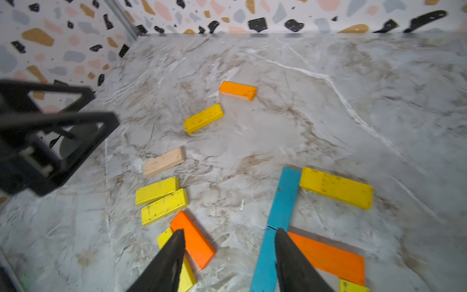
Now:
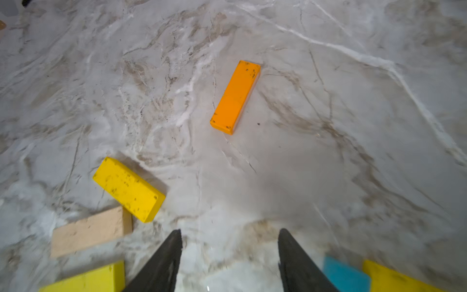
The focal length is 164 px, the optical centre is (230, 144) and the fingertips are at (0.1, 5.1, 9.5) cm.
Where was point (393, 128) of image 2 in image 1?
[325, 108]
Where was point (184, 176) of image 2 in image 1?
[211, 137]
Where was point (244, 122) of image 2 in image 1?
[245, 109]
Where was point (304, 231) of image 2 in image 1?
[273, 159]
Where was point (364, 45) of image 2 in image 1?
[314, 67]
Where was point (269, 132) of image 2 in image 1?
[259, 114]
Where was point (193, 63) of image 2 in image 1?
[218, 81]
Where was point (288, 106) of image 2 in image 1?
[270, 100]
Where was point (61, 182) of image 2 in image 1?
[144, 144]
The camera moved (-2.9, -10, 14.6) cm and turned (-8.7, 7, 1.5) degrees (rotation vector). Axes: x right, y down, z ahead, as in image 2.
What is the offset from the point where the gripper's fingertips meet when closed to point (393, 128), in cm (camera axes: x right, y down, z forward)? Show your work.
In image 1: (325, 108)
Lens distortion: small
Without the rotation = (325, 108) rotated by (8.7, -7, -1.5) degrees = (302, 82)
Parallax in x = 302 − 393 = -91 px
Pixels from centre = 302 − 230 = 72 px
Depth = (focal length × move right − pixels from centre × move ahead) / parallax = (164 × (-2.9) − 72 × 14.6) / (-91) = (-475.6 − 1051.2) / (-91) = -1526.8 / (-91) = 16.8 cm
Right of the camera ≈ 16.9 cm
Down from the camera ≈ -1.6 cm
Offset = (right, down, depth) − fingertips = (16.9, -1.6, 16.8) − (0.1, 5.1, 9.5) = (16.8, -6.7, 7.3) cm
Would closing now pinch that exact spot? no
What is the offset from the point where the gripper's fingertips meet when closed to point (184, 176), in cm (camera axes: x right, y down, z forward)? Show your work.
In image 1: (211, 137)
Lens distortion: small
Without the rotation = (211, 137) rotated by (8.7, -7, -1.5) degrees = (189, 112)
Parallax in y = 112 − 176 = -64 px
Pixels from centre = 112 − 144 = -32 px
Depth = (focal length × move down − pixels from centre × move ahead) / parallax = (164 × (-10) − (-32) × 14.6) / (-64) = (-1640 − (-467.2)) / (-64) = -1172.8 / (-64) = 18.3 cm
Right of the camera ≈ -5.2 cm
Down from the camera ≈ 3.3 cm
Offset = (right, down, depth) − fingertips = (-5.2, 3.3, 18.3) − (0.1, 5.1, 9.5) = (-5.3, -1.8, 8.8) cm
Would closing now pinch that exact spot? no
